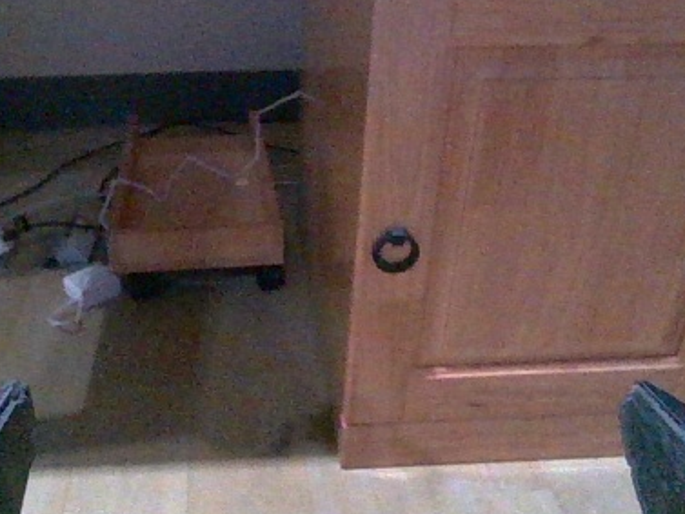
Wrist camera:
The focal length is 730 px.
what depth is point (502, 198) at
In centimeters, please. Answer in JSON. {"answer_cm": 66.1}
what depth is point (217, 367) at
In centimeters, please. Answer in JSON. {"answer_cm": 92.5}
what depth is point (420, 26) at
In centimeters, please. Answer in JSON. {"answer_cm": 56.2}
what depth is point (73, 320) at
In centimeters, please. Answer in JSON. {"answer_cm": 98.7}
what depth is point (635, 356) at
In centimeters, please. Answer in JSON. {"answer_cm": 77.5}
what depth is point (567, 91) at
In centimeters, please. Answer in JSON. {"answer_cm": 61.9}
